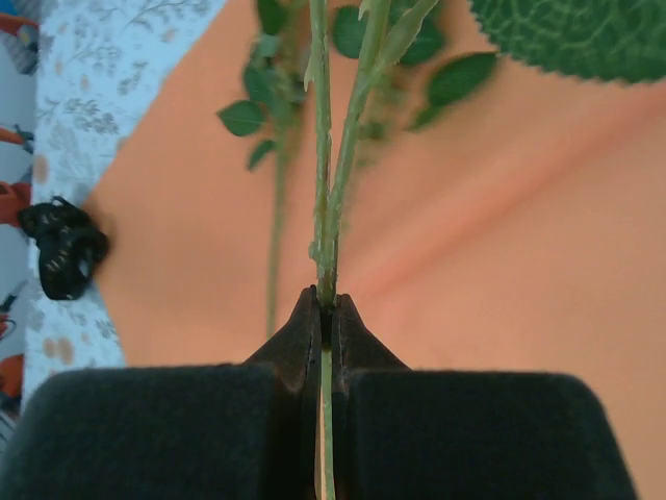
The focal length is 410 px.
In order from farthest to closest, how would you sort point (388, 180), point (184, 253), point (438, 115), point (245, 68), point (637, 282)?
point (184, 253) > point (245, 68) > point (388, 180) > point (438, 115) > point (637, 282)

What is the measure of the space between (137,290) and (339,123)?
0.29 metres

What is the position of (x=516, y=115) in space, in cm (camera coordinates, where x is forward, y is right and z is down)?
(24.8, 11.1, -8.1)

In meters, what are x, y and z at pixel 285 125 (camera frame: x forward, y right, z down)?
(0.328, -0.040, -0.098)

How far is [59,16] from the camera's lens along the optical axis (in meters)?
0.48

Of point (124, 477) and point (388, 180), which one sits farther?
point (388, 180)

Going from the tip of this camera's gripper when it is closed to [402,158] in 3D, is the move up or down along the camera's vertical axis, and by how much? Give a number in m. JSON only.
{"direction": "up", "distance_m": 0.082}

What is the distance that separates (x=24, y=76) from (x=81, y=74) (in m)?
0.17

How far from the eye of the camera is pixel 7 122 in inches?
21.85

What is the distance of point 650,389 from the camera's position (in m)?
0.23

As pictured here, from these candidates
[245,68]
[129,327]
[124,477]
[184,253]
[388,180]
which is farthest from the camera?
[129,327]

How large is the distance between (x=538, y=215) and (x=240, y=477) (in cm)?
25.6

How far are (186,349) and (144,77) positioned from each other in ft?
0.92

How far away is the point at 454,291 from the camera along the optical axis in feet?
0.90

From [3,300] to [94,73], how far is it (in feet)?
1.28

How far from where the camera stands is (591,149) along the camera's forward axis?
0.758ft

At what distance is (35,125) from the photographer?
52.6cm

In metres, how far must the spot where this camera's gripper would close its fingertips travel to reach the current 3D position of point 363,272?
0.16

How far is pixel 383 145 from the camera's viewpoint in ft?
0.96

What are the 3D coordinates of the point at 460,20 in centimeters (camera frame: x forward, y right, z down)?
(25.9, 8.0, -14.6)

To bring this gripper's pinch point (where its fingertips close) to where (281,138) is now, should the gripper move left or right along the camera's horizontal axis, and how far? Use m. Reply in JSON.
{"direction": "left", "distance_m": 0.042}

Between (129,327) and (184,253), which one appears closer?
(184,253)

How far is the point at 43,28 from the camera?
499 mm

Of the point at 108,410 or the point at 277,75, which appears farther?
the point at 277,75

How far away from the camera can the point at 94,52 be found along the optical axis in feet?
1.48

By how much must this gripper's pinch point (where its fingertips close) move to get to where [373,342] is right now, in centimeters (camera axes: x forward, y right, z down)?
(-5.3, 1.1, 0.3)

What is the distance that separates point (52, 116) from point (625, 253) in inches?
23.92
